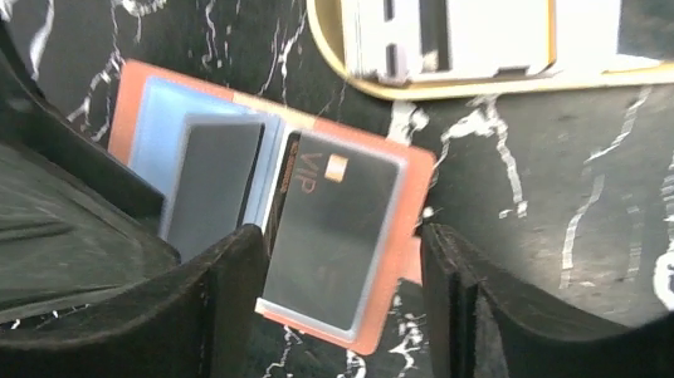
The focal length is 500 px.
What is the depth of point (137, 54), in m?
0.25
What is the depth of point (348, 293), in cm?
23.4
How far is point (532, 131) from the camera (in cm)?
22.0
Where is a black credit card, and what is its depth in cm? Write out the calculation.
Pixel: (335, 197)
Opposite edges: (302, 315), (349, 145)
Size in the image = √((349 − 302)² + (315 − 145)²) = 176 px
Real size ≈ 8.6 cm
Distance from the camera = focal length × real size ÷ size in the image = 500 × 8.6 ÷ 176 = 24.4 cm
